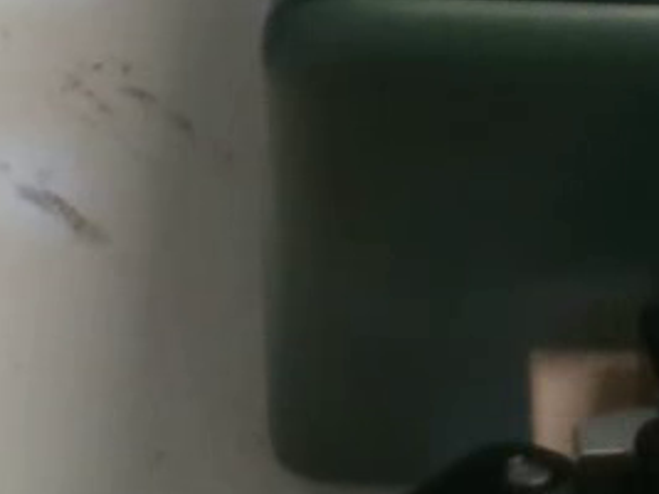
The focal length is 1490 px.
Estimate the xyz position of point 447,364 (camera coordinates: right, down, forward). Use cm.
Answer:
(1.9, 1.9, 24.1)

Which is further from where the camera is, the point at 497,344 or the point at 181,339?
the point at 181,339

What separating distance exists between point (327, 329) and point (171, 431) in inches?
3.38

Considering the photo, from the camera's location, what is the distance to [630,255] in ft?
0.675

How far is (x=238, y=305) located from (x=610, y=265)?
12.7 cm

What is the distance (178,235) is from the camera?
12.94 inches

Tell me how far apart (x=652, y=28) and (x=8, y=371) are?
18.4 centimetres

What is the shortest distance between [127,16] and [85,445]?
0.351ft

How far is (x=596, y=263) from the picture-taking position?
0.208m

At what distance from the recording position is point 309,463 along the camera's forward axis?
0.952 feet

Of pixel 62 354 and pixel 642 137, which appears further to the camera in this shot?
pixel 62 354

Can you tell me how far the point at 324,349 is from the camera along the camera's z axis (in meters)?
0.239

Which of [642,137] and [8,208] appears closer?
[642,137]

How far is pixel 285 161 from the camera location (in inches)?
7.50

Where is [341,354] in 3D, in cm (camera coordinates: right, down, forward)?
(0.2, 1.7, 24.0)

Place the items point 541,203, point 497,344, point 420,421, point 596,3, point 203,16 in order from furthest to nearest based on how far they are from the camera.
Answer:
point 203,16
point 420,421
point 497,344
point 541,203
point 596,3

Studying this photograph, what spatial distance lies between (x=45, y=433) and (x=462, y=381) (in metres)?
0.100

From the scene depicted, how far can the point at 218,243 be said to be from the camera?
0.328 m

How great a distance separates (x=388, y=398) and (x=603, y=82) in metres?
0.097

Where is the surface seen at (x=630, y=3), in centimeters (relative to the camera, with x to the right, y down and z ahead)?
(3.5, -2.8, 17.0)

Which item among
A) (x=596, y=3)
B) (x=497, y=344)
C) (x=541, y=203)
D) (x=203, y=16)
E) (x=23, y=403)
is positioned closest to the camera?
(x=596, y=3)

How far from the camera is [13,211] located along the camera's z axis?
331 mm

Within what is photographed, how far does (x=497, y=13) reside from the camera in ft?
0.554
